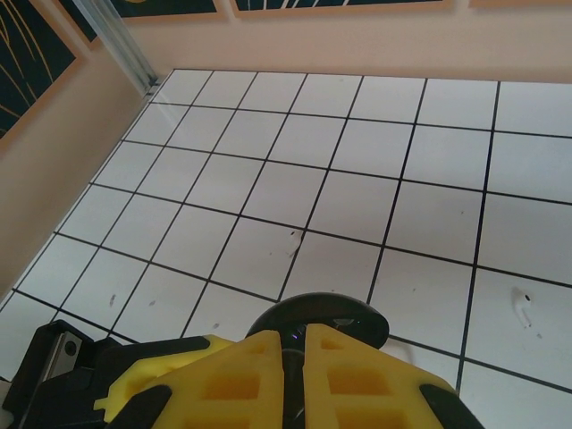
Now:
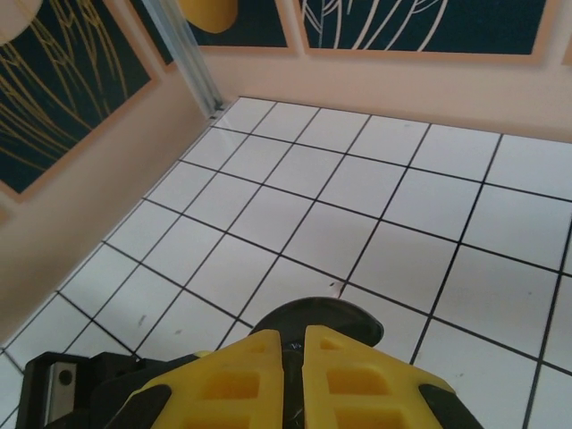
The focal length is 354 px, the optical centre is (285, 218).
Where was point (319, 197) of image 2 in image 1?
[269, 157]
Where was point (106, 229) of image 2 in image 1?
[56, 220]
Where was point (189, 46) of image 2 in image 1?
[112, 19]
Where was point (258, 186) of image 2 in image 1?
[208, 155]
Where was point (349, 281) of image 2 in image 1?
[307, 228]
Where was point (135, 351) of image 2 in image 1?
[111, 329]
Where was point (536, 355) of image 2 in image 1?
[472, 261]
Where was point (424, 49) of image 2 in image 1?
[349, 3]
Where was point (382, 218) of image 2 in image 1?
[330, 168]
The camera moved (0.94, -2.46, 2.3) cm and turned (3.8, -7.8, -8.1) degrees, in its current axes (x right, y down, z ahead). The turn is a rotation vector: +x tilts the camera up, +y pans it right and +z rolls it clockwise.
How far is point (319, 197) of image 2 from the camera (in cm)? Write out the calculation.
In image 1: (269, 157)
Lens distortion: small
Corrected for the turn = (269, 157) rotated by (-3.8, 7.8, 8.1) degrees = (324, 182)
Shift in y = 182 − 197 = -15 px
Pixels from centre = 182 − 218 = -36 px
Depth = (focal length × move down − pixels from centre × move ahead) ÷ shift = (354 × (-2.46) − (-36) × 2.3) ÷ (-15) = (-870.84 − (-82.8)) ÷ (-15) = -788.04 ÷ (-15) = 52.5 cm
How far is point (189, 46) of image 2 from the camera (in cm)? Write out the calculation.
In image 1: (112, 19)
Lens distortion: small
Corrected for the turn = (112, 19) rotated by (-3.8, 7.8, 8.1) degrees = (198, 40)
Shift in x = 198 − 189 = 9 px, too small to triangulate
Depth by eye ≈ 69.7 cm
